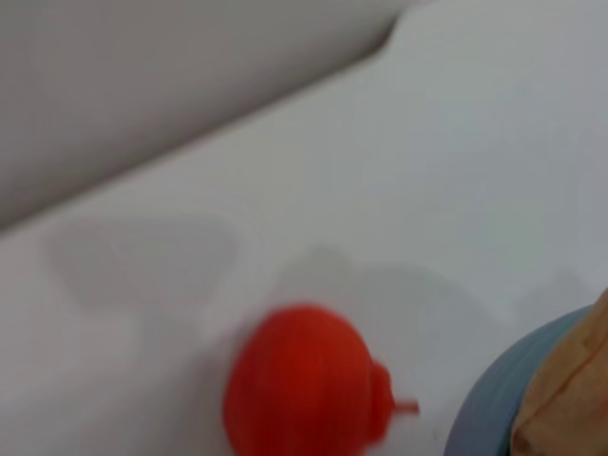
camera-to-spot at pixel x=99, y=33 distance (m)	0.285
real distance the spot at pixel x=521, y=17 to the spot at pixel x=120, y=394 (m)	0.407
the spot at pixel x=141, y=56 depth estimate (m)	0.315
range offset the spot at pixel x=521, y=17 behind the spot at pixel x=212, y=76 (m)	0.102
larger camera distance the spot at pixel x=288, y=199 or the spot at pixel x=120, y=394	spot at pixel x=288, y=199
